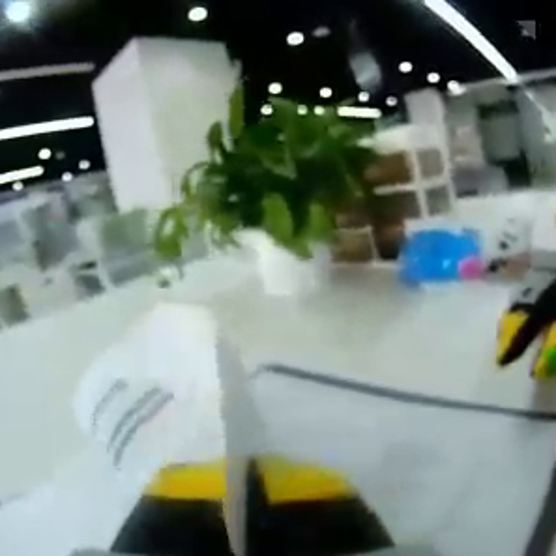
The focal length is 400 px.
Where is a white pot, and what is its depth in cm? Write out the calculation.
Position in the image: (287, 276)
Edge pixels: (257, 263), (328, 263)
Apparent size = 328 - 257 = 71 px
Physical size ≈ 12.4 cm
Depth = focal length × physical size / apparent size = 400 × 12.4 / 71 = 69.9 cm
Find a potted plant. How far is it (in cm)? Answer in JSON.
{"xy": [278, 175], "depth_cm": 56.1}
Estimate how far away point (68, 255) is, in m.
2.97
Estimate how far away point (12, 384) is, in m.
0.53
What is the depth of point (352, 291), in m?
0.63
